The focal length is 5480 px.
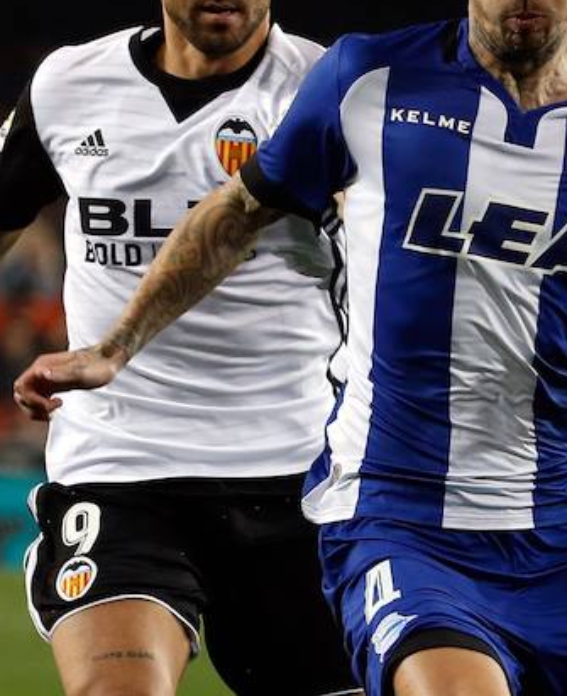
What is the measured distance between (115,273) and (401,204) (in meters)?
1.43

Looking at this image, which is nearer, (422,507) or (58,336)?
(422,507)

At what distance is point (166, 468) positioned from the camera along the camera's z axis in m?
10.3

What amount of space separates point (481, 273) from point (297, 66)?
1.74 metres

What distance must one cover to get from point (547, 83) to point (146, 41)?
1.66 metres

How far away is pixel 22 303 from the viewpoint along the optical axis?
44.4 meters

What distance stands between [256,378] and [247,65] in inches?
25.1

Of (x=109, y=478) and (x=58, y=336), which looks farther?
(x=58, y=336)

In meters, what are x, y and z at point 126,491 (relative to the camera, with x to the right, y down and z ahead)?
(-0.29, 0.27, 10.24)

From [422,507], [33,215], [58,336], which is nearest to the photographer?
[422,507]

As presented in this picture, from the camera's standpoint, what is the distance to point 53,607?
9.99m

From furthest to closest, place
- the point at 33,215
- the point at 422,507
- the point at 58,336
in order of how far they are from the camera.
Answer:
the point at 58,336, the point at 33,215, the point at 422,507

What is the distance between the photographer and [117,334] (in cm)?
948

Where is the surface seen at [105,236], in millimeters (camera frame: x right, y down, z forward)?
(-340, -214, 10491)

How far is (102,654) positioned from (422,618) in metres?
1.12

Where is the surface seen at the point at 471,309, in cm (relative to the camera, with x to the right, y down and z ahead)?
(31, -6, 910)

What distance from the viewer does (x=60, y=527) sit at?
10226mm

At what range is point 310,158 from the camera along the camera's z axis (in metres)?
9.34

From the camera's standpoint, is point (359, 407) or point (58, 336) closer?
point (359, 407)

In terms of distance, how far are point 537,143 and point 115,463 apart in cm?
149

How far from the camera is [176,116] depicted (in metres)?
10.6

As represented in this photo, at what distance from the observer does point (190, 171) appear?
10.5 m

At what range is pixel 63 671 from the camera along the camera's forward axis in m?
9.75
